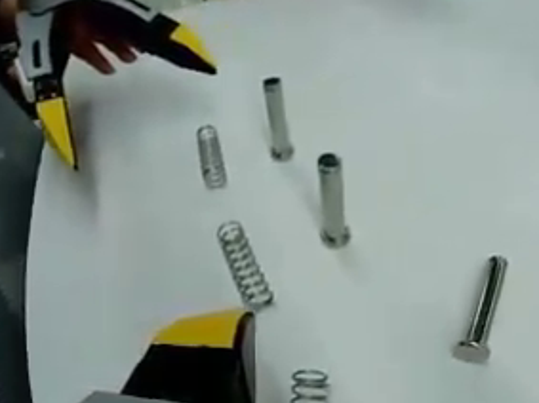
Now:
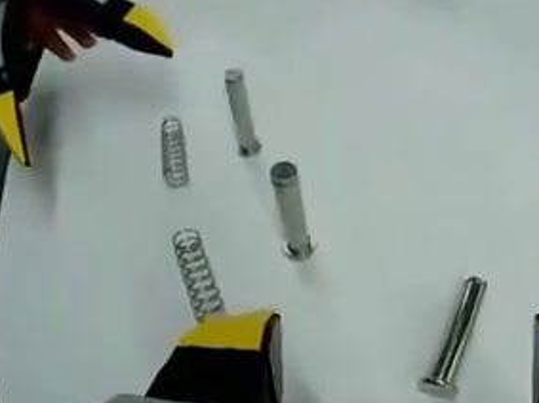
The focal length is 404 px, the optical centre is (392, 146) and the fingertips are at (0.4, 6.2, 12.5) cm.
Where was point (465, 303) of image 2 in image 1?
[489, 277]
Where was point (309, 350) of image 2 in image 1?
[347, 325]
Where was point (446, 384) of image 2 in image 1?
[479, 346]
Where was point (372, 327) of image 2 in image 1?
[406, 302]
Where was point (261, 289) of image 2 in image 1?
[302, 274]
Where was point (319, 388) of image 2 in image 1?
[359, 358]
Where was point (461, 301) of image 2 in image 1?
[486, 275]
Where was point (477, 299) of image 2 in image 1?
[500, 274]
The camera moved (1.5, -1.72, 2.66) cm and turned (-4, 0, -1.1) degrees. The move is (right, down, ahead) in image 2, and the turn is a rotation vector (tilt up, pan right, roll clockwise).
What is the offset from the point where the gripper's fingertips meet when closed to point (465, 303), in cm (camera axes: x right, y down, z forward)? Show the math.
Match in image 1: (489, 277)
Lens distortion: significant, but it mostly cancels in the depth
Corrected for the turn = (489, 277) rotated by (4, 0, 1.1) degrees = (485, 248)
Disparity in y = 248 - 303 = -55 px
Pixels from centre = 248 - 146 = 102 px
Depth = (focal length × move down - pixels from centre × move ahead) / disparity = (404 × (-1.72) - 102 × 2.66) / (-55) = (-694.88 - 271.32) / (-55) = -966.2 / (-55) = 17.6 cm
Right of the camera ≈ 3.4 cm
Down from the camera ≈ 7.3 cm
Offset = (right, down, depth) - fingertips = (3.4, 7.3, 17.6) - (0.4, 6.2, 12.5) = (3.0, 1.1, 5.1) cm
Between the fingers? no
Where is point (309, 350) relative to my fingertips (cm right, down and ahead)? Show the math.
Match in image 1: (347, 325)
Lens distortion: too large to triangulate
Depth ≈ 16.0 cm
Right of the camera ≈ -3.7 cm
Down from the camera ≈ 9.1 cm
Offset = (right, down, depth) - fingertips = (-3.7, 9.1, 16.0) - (0.4, 6.2, 12.5) = (-4.1, 2.9, 3.5) cm
Between the fingers? no
